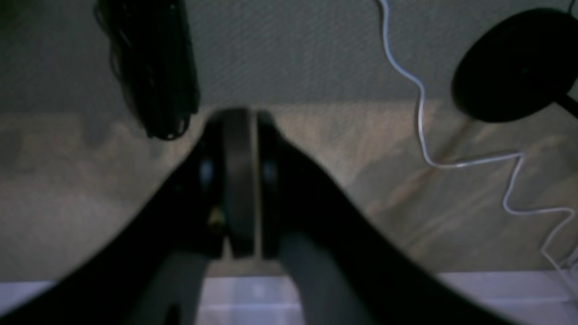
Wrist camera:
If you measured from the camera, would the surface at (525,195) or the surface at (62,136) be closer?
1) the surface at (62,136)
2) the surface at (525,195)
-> 1
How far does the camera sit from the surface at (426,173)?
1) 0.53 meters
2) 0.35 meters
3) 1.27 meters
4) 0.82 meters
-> 4
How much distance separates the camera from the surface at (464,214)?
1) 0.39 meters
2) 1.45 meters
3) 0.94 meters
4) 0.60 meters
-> 3
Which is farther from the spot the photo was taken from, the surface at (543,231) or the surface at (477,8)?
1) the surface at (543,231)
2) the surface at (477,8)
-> 1
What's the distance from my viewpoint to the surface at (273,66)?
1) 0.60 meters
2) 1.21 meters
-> 1
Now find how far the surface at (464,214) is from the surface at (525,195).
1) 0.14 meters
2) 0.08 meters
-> 1
